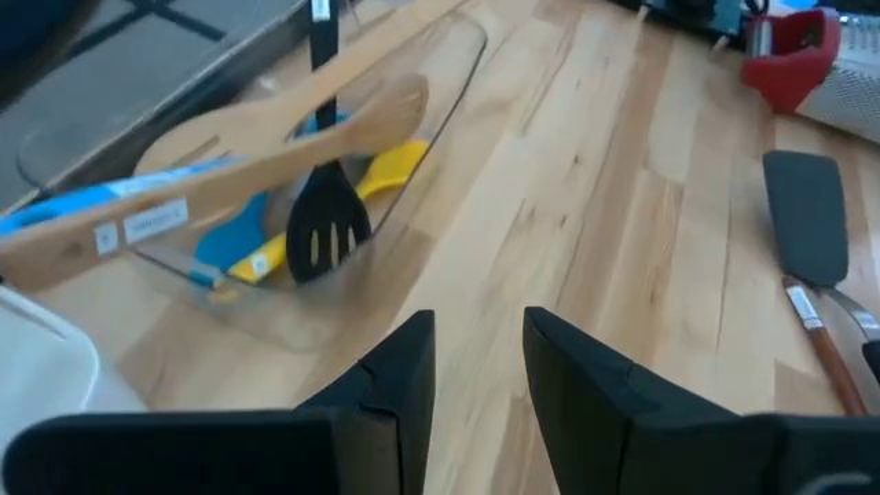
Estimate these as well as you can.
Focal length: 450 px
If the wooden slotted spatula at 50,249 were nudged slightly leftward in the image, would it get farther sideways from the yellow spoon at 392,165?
Yes.

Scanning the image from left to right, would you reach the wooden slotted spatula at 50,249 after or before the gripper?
Before.

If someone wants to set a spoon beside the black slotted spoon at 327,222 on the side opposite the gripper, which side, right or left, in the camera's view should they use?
Left.

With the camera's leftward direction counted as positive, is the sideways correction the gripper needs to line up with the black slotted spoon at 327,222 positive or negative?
Positive.

